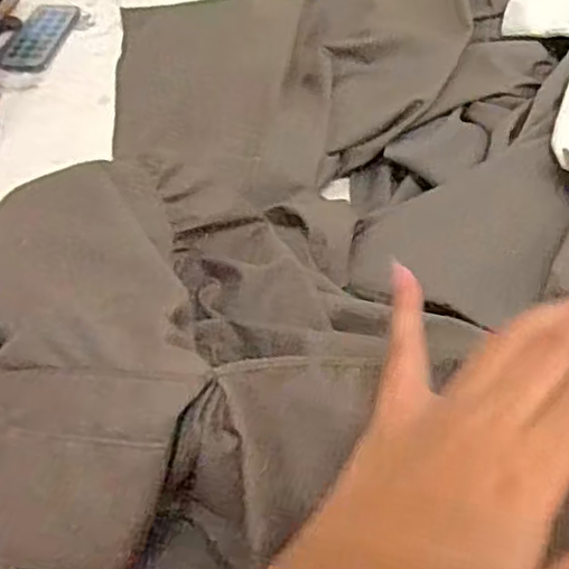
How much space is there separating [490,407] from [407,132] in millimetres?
292

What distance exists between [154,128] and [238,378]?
0.333 meters

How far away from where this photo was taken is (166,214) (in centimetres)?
41.4

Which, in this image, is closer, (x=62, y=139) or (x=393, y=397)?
(x=393, y=397)

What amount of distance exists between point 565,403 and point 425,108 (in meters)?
0.301

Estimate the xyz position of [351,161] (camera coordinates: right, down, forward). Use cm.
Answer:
(4.6, -8.5, 51.9)

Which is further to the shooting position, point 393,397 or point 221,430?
point 221,430

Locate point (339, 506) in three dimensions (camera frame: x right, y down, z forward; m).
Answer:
(0.019, 0.072, 0.258)

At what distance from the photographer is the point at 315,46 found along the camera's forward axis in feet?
1.913

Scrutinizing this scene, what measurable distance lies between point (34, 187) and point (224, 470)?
0.607 feet

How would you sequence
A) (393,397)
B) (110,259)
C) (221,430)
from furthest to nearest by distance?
1. (110,259)
2. (221,430)
3. (393,397)

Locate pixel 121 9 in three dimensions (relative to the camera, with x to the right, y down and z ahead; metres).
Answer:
(-0.141, -0.243, 0.675)

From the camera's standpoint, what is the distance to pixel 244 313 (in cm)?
40.8

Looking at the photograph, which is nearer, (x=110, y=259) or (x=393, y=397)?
(x=393, y=397)

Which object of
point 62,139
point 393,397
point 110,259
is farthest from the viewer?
point 62,139

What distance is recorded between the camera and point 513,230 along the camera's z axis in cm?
42.4

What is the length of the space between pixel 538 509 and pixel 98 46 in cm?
55.8

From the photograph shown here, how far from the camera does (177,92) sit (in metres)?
0.608

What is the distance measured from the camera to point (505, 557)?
229mm

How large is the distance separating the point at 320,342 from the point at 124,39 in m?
0.388

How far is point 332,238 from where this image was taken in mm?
444

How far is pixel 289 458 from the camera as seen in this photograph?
0.316 metres

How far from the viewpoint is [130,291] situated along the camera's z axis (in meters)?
0.359
